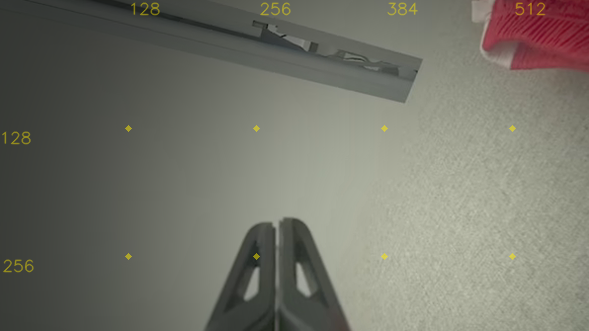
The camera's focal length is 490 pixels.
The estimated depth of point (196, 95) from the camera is 74.0 centimeters.
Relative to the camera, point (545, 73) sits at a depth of 25.6 centimeters.
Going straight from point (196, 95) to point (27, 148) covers 29.1 centimeters.
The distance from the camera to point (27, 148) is 76.3 centimeters.
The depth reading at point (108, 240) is 83.7 centimeters.
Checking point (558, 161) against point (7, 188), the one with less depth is point (558, 161).
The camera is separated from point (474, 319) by 26.0 centimeters.
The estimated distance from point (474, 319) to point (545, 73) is 13.3 centimeters.
